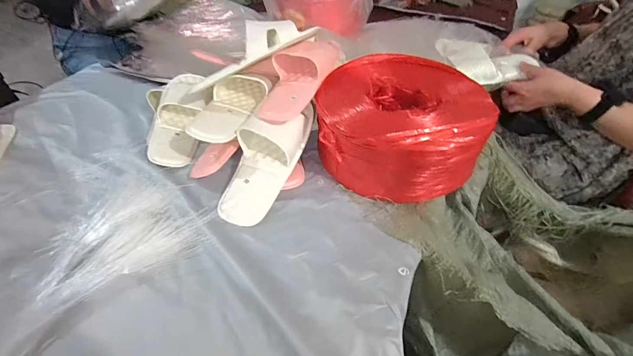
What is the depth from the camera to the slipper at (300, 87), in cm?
57.9
